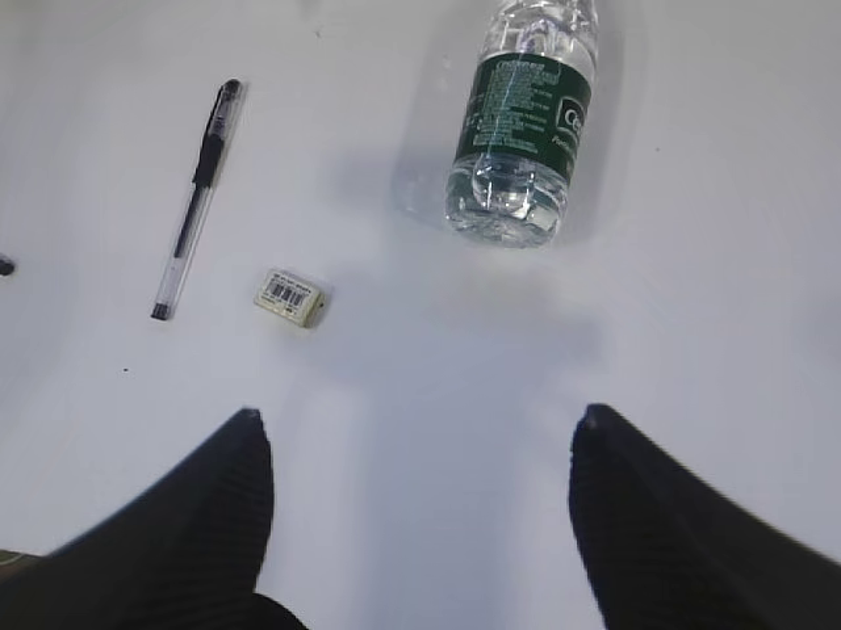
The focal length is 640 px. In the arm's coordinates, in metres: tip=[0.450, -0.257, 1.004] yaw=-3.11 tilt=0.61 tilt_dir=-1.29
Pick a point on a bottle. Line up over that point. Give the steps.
Bottle: pixel (535, 75)
Spot straight below the gripper: (480, 405)
Gap right in the image ~ 0.033 m
Gap up in the image ~ 0.156 m
Image right, in the arm's axes = (cos(yaw), sin(yaw)) = (cos(-3.11), sin(-3.11)) = (-1.000, -0.032)
Image up, in the arm's axes = (-sin(yaw), cos(yaw)) = (0.032, -1.000)
Move = gap right * image right + gap up * image up = 0.033 * (-1.000, -0.032) + 0.156 * (0.032, -1.000) = (-0.028, -0.157) m
New position = tip + move = (0.450, -0.257) + (-0.028, -0.157) = (0.422, -0.414) m
Length of the move = sqrt((-0.028)**2 + (-0.157)**2) = 0.159 m
Lined up before the move (within 0.02 m)? 0.159 >= 0.02, so no
